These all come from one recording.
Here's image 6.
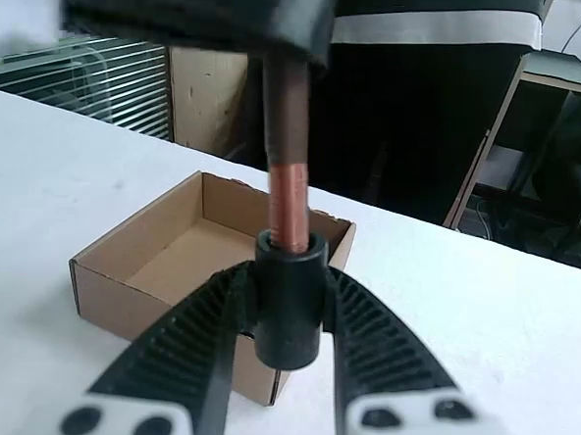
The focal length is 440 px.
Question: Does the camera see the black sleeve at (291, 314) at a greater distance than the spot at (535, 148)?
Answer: no

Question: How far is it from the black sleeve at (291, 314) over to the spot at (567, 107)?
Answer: 150.8 cm

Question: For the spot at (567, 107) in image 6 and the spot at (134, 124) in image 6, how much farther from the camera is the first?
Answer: Around 28.0 cm, I think.

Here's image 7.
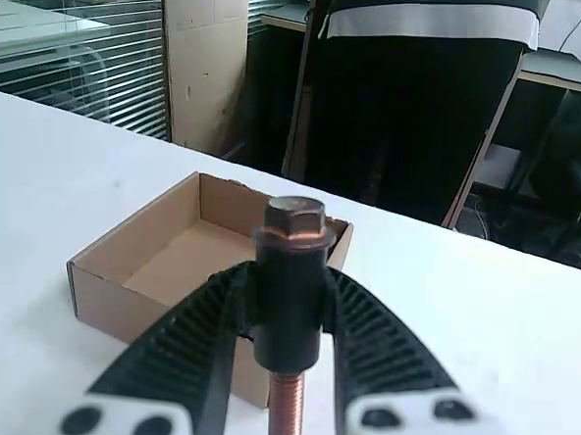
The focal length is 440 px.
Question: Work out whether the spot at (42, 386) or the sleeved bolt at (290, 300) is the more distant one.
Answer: The spot at (42, 386).

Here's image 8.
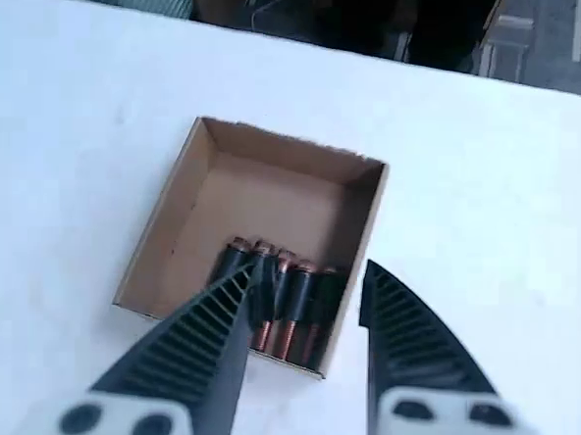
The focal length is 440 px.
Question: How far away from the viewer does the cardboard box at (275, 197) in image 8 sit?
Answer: Depth: 36.1 cm.

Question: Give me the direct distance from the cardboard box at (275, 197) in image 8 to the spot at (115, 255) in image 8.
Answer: The distance is about 13.8 cm.

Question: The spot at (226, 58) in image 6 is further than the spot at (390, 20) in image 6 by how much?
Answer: About 54.7 cm further away.

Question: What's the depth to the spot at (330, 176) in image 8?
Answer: That's 35.4 cm.

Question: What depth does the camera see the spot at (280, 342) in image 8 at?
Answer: 32.3 cm from the camera.

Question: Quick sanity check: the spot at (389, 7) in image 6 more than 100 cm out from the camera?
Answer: no

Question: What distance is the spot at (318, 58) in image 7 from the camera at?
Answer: It's roughly 91.3 cm from the lens.

